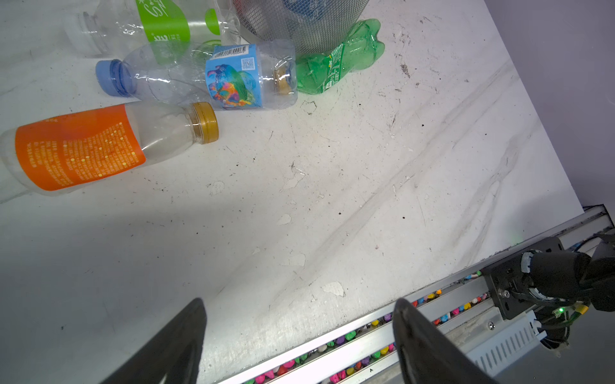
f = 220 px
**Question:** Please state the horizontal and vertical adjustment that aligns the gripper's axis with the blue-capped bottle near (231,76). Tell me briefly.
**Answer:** It's 6.2cm left and 8.5cm up in the gripper's frame.

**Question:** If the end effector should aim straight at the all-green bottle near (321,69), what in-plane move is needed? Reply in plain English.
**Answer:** Needs 2.8cm right and 9.1cm up to point at the all-green bottle near (321,69).

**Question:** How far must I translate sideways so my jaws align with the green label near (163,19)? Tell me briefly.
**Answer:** Maybe 13.5cm left.

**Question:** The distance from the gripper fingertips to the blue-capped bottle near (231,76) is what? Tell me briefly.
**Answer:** 19.1cm.

